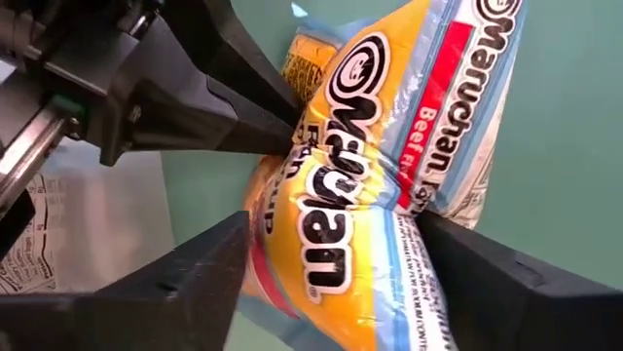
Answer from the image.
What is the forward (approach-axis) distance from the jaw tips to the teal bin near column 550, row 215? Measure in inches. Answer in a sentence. The remaining forward travel before the fingers are even with the teal bin near column 550, row 215 is 0.2in.
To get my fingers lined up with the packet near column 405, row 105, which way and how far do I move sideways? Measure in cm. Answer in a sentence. Centering the tool tip on the packet near column 405, row 105 calls for a sideways translation of 1.6cm to the right.
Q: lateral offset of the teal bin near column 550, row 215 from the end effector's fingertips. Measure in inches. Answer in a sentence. To be in line with the teal bin near column 550, row 215, the fingertips should slide 3.0in to the right.
